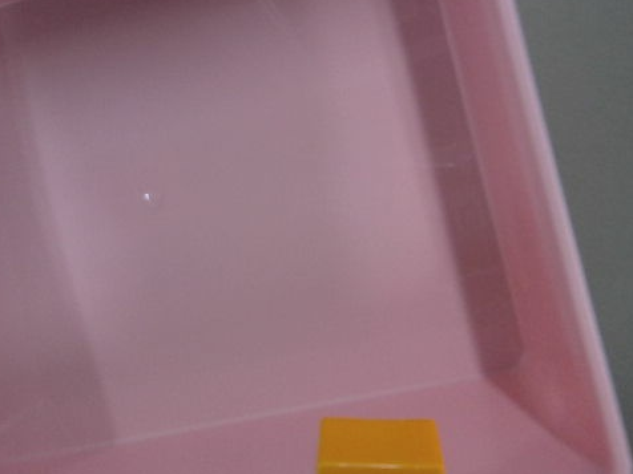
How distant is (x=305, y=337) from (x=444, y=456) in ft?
0.276

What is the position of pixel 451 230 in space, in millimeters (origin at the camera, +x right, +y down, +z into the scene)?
(60, -3, 274)

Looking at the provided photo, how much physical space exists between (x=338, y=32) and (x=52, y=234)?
0.170 m

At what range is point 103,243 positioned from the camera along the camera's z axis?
30.2cm

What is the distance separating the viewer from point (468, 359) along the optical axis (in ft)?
0.916

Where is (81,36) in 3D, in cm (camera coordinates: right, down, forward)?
(-11.2, -9.6, 29.2)

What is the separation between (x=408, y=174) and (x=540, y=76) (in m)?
0.071

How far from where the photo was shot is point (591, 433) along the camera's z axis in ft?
0.691

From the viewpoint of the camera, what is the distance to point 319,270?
0.938ft

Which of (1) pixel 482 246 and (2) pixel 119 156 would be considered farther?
(2) pixel 119 156

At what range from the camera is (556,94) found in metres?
0.262

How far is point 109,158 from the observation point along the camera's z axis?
0.297 m

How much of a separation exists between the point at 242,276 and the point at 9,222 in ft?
0.399

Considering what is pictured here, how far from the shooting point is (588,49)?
258 mm

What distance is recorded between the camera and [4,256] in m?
0.312

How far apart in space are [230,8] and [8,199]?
5.73 inches

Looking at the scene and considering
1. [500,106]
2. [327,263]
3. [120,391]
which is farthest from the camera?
[120,391]

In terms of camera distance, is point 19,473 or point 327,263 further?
point 19,473

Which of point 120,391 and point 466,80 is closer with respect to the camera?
point 466,80

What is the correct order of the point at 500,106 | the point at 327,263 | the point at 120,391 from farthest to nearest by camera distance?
the point at 120,391 → the point at 327,263 → the point at 500,106

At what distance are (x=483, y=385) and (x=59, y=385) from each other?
0.677 ft

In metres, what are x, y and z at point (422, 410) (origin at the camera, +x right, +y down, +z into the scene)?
(0.046, 0.076, 0.273)

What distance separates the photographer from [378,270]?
281mm
